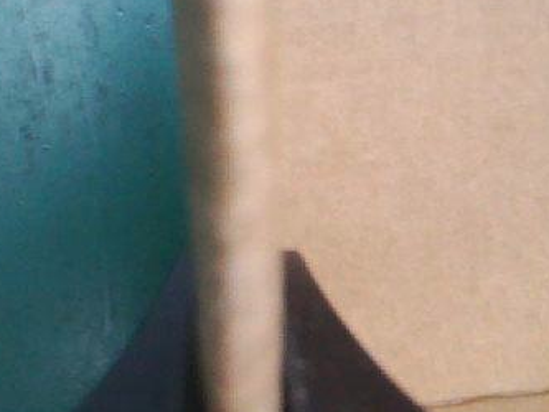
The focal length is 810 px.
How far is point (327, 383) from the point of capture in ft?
0.278

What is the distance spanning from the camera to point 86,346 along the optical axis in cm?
25.9

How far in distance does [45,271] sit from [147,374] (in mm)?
177

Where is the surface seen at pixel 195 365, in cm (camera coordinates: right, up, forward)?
(-0.8, -1.7, 8.9)

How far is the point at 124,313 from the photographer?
0.856 feet

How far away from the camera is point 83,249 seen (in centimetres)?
25.6

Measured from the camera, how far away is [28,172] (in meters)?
0.251

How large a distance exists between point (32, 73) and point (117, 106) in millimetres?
28

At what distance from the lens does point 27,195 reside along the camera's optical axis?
251 mm

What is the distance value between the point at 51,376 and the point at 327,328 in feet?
0.595

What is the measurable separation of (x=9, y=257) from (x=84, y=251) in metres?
0.023

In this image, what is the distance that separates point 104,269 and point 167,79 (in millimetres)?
63

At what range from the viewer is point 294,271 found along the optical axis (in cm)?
11.0

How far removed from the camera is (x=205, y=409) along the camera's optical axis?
8.7 cm

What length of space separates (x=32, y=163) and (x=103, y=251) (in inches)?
1.39

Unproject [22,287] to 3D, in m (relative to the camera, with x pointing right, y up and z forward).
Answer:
(-0.078, -0.025, 0.253)

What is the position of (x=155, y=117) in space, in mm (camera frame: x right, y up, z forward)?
(-38, 28, 258)

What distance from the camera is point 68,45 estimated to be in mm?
250
